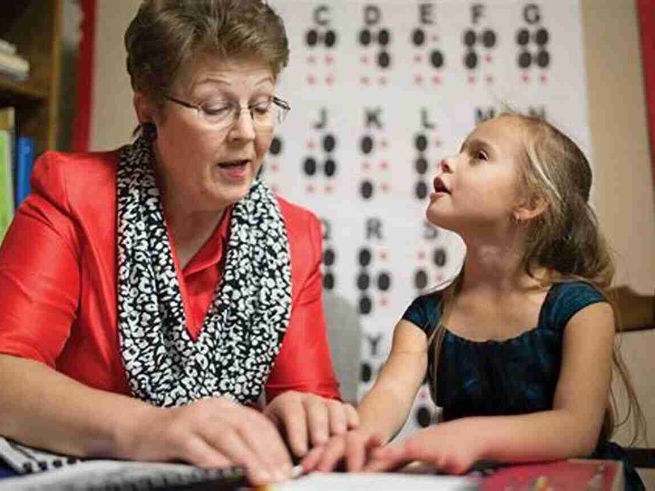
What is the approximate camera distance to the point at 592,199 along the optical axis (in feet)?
3.89

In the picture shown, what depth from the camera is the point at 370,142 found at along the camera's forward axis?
53.5 inches

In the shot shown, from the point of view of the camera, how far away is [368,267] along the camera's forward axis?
134 centimetres

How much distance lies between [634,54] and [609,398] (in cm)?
71

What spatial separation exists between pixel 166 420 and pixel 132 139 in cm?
64

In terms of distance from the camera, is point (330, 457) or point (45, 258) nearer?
point (330, 457)

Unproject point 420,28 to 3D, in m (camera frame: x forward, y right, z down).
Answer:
(1.37, 0.17, -0.39)

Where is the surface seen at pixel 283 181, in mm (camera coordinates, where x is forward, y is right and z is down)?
(1393, -81, -118)

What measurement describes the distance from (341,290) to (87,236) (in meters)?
0.56

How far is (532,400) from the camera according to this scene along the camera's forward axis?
0.89 m

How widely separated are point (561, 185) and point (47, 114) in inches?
42.4

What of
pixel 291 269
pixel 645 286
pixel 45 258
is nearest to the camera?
pixel 45 258

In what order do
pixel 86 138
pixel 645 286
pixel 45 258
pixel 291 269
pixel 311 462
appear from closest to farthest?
1. pixel 311 462
2. pixel 45 258
3. pixel 291 269
4. pixel 645 286
5. pixel 86 138

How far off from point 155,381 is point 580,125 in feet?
2.60

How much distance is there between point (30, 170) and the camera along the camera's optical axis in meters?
1.56

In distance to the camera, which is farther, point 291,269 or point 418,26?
point 418,26

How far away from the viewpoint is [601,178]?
121 centimetres

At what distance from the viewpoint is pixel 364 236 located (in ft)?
4.45

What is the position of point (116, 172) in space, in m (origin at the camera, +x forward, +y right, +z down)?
(0.97, -0.27, -0.09)

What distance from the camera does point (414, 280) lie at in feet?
4.20

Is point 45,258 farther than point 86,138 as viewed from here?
No

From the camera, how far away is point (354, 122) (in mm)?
1376

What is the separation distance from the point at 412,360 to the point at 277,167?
562 millimetres
